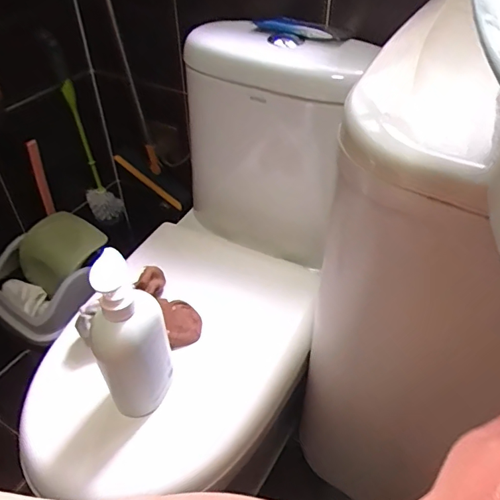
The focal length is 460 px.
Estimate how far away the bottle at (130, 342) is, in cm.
51.4
